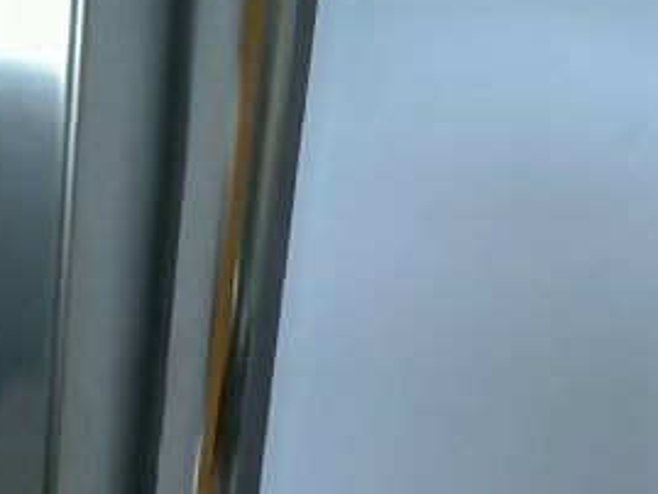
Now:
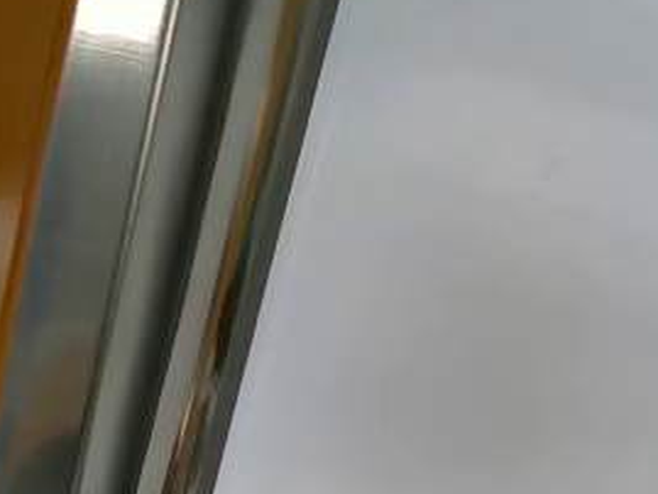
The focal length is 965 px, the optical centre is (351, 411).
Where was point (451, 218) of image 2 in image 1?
[504, 217]
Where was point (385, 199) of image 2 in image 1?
[415, 204]
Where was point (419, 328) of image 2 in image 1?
[480, 364]
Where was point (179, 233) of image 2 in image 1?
[144, 285]
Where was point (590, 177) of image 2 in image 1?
out of view
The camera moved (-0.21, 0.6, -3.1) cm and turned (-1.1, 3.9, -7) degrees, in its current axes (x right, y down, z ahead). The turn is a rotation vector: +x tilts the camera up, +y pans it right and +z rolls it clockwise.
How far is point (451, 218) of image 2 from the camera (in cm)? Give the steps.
Match in image 1: (504, 217)
Lens distortion: small
With the camera's turn undone = (504, 217) rotated by (1.1, -3.9, 7) degrees = (461, 216)
Shift in x = 461 − 451 = 10 px
Pixels from centre = 461 − 351 = 110 px
Depth = (focal length × move right − pixels from centre × move ahead) / shift = (965 × (-0.21) − 110 × (-3.1)) / 10 = (-202.65 − (-341)) / 10 = 138.35 / 10 = 13.8 cm
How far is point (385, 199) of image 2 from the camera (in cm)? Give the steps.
Match in image 1: (415, 204)
Lens distortion: small
With the camera's turn undone = (415, 204) rotated by (1.1, -3.9, 7) degrees = (375, 191)
Shift in x = 375 − 385 = -10 px
Pixels from centre = 375 − 351 = 24 px
Depth = (focal length × move right − pixels from centre × move ahead) / shift = (965 × (-0.21) − 24 × (-3.1)) / (-10) = (-202.65 − (-74.4)) / (-10) = -128.25 / (-10) = 12.8 cm
